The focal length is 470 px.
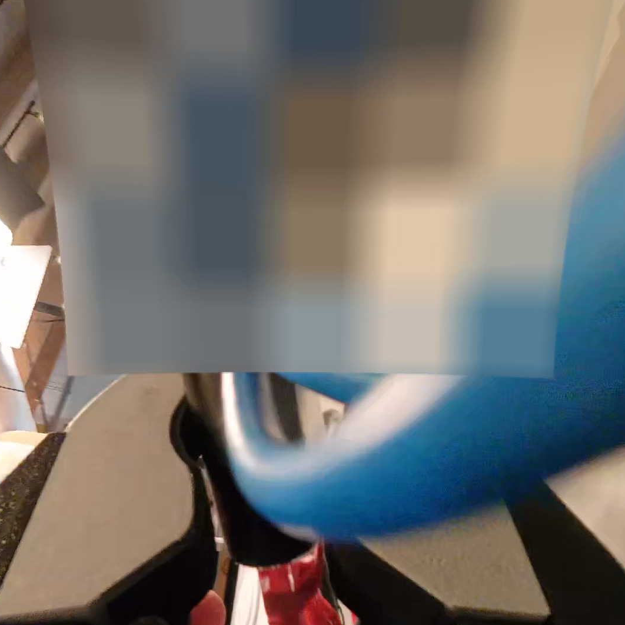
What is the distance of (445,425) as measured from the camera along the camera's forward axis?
0.178ft

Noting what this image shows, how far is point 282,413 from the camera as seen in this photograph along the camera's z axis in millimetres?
82

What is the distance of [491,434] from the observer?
2.08 inches

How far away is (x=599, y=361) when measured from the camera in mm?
46

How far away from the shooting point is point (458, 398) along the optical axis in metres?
0.06

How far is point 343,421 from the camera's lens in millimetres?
66
